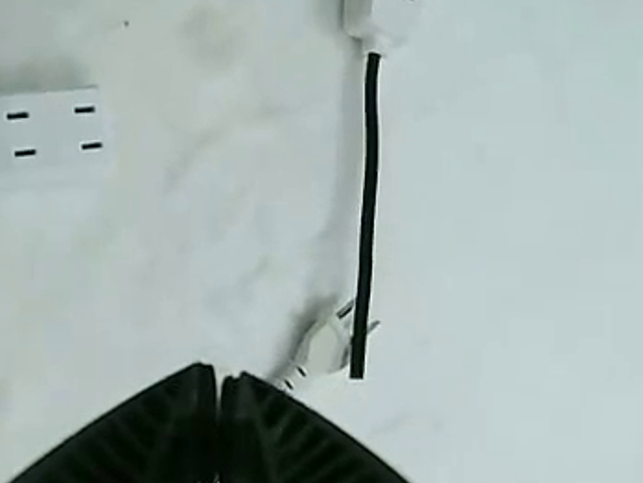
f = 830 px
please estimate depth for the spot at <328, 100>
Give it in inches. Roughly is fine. ~13 inches
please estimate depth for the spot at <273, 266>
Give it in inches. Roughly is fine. ~12 inches
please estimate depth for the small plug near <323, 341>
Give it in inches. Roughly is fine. ~13 inches
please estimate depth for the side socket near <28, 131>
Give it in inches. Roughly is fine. ~10 inches
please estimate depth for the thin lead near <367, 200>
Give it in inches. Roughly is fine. ~13 inches
